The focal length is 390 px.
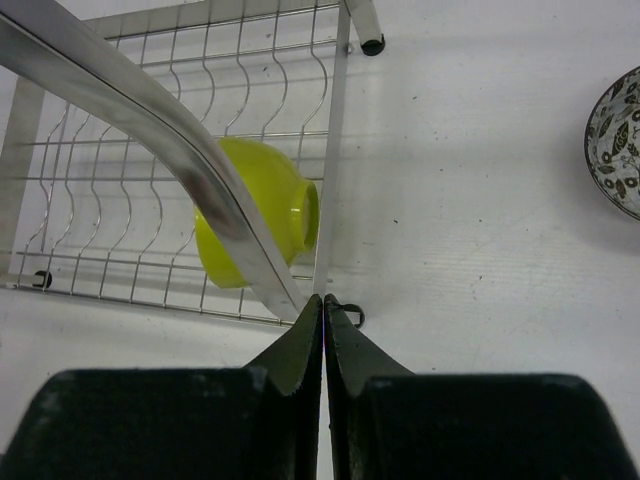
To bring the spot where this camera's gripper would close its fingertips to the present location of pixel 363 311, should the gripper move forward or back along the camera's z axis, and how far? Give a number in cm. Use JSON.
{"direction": "forward", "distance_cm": 18.8}

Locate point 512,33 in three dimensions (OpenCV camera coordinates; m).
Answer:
(0.158, -0.183, 0.334)

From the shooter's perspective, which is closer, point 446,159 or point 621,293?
point 621,293

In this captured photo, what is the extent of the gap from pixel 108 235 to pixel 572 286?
0.449m

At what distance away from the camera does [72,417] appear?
0.031m

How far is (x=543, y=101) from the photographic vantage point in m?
0.319

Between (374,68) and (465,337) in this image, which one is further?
(374,68)

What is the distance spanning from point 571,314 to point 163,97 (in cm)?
30.7

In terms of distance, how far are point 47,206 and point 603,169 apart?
1.849 feet

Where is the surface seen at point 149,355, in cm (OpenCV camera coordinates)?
(-17.9, 11.0, 39.3)

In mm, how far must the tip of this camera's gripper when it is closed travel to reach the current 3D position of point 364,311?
194

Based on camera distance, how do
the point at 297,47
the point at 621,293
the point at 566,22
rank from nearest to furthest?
the point at 621,293, the point at 566,22, the point at 297,47

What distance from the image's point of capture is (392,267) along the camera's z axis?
1.101ft

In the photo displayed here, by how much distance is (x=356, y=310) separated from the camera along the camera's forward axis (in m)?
0.336

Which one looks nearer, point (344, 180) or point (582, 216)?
point (582, 216)

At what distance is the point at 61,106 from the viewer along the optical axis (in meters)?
0.483

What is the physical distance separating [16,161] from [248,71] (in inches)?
11.74

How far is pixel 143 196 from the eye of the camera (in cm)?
42.4

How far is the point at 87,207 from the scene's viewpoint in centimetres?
44.5

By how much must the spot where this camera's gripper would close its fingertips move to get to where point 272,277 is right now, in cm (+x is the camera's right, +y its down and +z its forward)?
(-2.4, -0.3, 3.4)

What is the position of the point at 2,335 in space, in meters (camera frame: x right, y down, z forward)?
(-0.382, 0.105, 0.456)

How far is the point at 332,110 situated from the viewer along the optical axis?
342mm

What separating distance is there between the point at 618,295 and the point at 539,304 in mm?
53

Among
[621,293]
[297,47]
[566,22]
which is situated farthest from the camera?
[297,47]

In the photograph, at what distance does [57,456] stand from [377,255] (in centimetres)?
31.8

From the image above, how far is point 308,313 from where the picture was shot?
0.123 meters

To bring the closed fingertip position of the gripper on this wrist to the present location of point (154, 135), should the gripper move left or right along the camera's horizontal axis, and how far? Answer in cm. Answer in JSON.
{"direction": "left", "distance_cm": 4.8}
